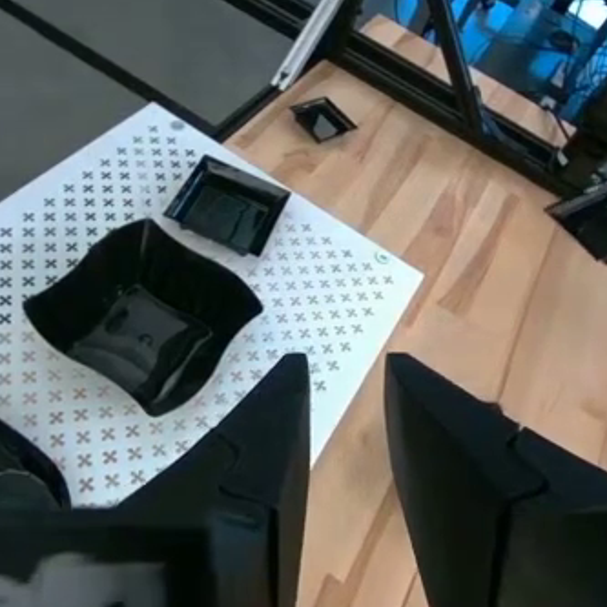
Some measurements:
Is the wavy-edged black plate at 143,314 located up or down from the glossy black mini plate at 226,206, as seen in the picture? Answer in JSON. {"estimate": "down"}
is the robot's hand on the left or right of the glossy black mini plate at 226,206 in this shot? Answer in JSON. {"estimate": "right"}
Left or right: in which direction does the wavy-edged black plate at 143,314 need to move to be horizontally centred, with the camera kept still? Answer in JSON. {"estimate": "right"}
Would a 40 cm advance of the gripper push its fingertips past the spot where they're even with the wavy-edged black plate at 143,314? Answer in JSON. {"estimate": true}
